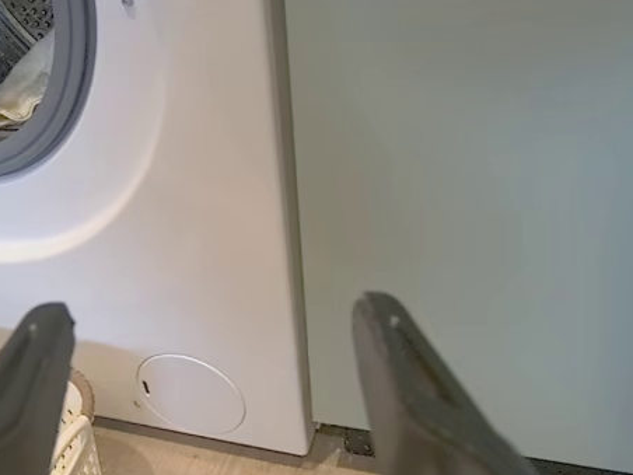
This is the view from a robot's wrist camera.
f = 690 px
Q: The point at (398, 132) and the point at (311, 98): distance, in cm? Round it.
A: Approximately 6 cm
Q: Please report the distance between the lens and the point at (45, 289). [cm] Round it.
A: Approximately 60 cm
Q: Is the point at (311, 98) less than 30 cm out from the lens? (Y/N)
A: N
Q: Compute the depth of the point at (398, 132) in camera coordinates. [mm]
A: Approximately 443 mm
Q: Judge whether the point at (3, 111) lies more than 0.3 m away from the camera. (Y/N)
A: Y
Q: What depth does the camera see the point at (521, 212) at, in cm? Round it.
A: Approximately 46 cm
